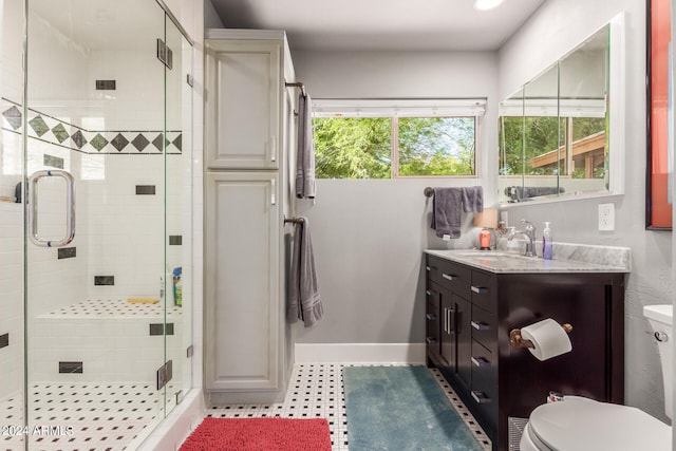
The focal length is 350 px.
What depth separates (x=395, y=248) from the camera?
8.98 ft

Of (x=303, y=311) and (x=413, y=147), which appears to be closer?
(x=303, y=311)

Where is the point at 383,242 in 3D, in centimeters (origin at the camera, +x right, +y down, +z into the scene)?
(36, 13, 274)

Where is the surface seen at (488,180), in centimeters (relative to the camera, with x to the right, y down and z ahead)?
(119, -36, 276)

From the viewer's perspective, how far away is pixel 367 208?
2736mm

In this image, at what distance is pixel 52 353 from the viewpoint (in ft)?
4.27

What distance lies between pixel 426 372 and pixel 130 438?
186cm

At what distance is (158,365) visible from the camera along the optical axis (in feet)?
5.80

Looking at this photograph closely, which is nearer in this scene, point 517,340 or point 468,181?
point 517,340

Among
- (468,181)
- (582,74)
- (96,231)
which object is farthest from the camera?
(468,181)

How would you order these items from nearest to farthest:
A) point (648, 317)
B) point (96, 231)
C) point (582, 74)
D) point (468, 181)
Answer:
point (648, 317) < point (96, 231) < point (582, 74) < point (468, 181)

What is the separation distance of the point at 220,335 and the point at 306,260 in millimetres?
675

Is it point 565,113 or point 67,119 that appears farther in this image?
point 565,113

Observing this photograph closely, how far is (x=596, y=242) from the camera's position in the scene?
1.70 m

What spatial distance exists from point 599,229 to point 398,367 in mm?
1627

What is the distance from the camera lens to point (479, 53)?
273cm

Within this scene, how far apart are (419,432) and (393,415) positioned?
0.19 meters

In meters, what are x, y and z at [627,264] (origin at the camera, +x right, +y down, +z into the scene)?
(1.25, 0.17, 1.50)

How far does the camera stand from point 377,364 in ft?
8.75

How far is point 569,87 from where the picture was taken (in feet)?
6.08

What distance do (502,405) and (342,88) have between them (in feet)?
7.62

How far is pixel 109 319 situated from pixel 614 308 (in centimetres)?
227

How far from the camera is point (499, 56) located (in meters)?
2.71
